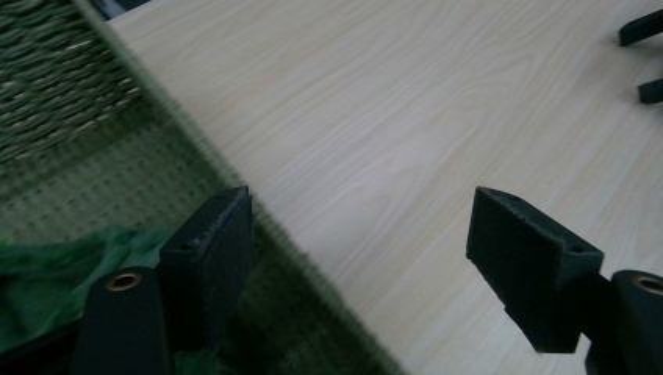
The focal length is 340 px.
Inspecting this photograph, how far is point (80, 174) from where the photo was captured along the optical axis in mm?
277

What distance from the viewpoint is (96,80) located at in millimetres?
273

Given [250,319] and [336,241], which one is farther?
[336,241]

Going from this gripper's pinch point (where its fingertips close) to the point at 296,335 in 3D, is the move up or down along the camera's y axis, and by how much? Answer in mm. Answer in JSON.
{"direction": "down", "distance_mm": 89}

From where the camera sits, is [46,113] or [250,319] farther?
[46,113]

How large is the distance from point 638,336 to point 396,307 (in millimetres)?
191

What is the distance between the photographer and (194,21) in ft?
1.245

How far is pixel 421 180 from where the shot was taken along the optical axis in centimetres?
28.2

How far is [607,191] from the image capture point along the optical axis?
0.280 metres

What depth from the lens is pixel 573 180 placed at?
0.285 meters

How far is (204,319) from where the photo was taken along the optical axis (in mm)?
69

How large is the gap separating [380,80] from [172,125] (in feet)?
0.655

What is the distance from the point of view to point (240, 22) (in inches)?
14.89

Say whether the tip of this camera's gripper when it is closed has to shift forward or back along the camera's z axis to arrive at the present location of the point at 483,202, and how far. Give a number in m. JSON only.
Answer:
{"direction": "back", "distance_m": 0.019}

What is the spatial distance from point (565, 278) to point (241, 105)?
0.300 metres

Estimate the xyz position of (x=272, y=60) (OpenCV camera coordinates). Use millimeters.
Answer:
(-61, -132, 349)

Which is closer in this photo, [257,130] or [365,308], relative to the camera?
[365,308]

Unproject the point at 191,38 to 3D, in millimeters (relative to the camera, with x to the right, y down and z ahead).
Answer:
(-152, -162, 365)

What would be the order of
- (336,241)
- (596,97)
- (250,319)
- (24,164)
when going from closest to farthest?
1. (250,319)
2. (336,241)
3. (24,164)
4. (596,97)

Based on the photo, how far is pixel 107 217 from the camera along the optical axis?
25.9 centimetres

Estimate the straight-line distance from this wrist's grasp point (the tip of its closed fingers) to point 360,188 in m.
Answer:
0.165

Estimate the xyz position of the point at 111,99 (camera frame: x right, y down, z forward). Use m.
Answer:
(-0.190, -0.077, 0.292)

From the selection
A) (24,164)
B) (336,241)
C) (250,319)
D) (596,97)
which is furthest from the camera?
(596,97)

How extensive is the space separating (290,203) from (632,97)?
0.349 m

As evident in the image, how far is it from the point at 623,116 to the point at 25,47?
49.4 centimetres

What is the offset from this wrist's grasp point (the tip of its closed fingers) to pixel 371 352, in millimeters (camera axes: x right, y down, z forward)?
(4, 50, 4)

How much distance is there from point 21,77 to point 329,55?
0.253 meters
